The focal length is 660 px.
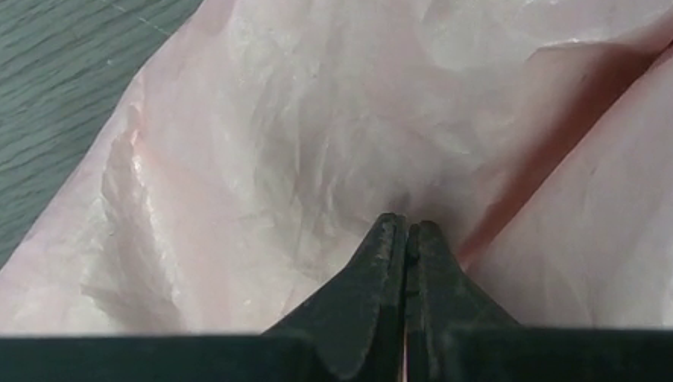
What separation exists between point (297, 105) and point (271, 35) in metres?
0.015

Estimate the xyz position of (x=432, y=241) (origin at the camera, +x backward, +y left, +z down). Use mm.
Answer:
(-129, -19, 10)

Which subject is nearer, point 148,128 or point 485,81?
point 485,81

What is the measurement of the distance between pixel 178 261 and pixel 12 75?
7.2 cm

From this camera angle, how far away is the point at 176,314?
162 millimetres

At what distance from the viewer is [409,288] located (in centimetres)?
10.6

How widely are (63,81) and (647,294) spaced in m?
0.150

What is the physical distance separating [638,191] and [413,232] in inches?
1.88

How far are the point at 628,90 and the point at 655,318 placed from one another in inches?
1.62

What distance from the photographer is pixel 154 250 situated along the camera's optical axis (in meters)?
0.158

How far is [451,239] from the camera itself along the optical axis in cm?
14.2

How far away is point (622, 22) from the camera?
0.107 metres

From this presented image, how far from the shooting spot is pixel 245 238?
15.1cm

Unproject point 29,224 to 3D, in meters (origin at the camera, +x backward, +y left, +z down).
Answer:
(-0.192, 0.084, 0.009)

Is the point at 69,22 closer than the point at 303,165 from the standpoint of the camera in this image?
No

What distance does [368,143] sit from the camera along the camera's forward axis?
136mm

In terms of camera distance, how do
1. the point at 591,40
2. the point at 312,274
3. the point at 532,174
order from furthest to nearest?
the point at 312,274 > the point at 532,174 > the point at 591,40

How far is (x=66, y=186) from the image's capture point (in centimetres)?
16.1

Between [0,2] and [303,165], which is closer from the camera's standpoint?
[303,165]

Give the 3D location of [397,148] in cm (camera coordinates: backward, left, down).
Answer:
(-13.5, -1.3, -0.9)

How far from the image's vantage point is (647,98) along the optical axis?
108mm

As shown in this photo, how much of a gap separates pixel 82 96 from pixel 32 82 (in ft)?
0.049

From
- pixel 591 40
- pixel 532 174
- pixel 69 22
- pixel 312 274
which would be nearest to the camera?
pixel 591 40
